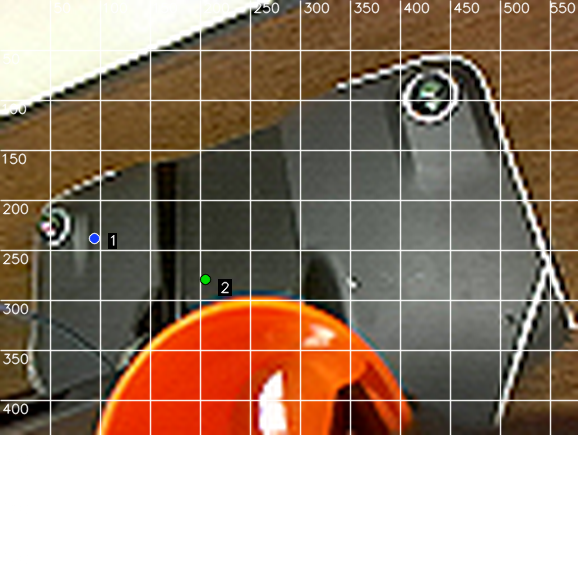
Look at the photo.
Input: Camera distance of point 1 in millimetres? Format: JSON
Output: {"result_mm": 602}
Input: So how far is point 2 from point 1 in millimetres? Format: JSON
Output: {"result_mm": 184}
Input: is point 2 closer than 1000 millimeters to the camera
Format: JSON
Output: {"result": true}
